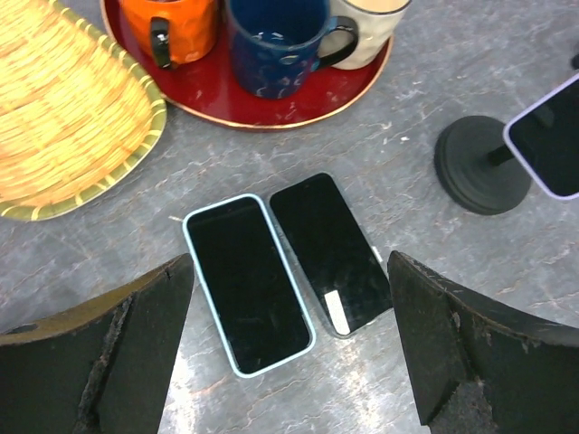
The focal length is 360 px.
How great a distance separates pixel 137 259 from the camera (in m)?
0.308

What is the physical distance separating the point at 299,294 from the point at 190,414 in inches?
5.17

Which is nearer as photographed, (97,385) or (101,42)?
(97,385)

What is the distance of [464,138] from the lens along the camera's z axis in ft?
1.241

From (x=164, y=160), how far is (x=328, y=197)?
160 millimetres

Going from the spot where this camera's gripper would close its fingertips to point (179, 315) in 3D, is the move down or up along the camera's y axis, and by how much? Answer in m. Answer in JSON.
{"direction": "down", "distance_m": 0.018}

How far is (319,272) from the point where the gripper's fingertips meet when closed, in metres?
0.177

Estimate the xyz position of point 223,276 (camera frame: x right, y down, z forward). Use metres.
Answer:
(-0.062, 0.050, 0.306)

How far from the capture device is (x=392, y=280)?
14.4 cm

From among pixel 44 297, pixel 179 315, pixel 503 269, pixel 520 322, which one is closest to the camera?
pixel 520 322

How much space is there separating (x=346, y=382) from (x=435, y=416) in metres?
0.229

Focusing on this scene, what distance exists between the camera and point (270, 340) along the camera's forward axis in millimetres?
299

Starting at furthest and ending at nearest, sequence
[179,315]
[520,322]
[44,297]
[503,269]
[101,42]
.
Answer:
[503,269] > [101,42] > [44,297] > [179,315] > [520,322]

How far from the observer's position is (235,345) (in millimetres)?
294

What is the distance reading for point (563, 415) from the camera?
2.22 inches

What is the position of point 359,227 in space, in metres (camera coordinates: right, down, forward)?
(0.062, 0.009, 0.339)

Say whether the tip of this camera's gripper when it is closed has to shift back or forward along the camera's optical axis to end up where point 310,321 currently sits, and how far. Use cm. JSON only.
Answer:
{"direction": "forward", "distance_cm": 15.9}

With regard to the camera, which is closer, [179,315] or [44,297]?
[179,315]

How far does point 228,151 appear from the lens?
34.7 centimetres

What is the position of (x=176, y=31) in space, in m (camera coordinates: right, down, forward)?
(-0.101, -0.161, 0.303)

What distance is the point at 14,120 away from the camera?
1.013 feet

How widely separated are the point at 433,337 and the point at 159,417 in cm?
9.0

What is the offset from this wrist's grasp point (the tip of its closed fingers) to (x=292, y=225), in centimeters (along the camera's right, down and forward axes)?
(0.0, -1.2, 17.9)

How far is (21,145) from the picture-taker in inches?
12.00

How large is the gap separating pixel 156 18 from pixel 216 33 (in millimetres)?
88
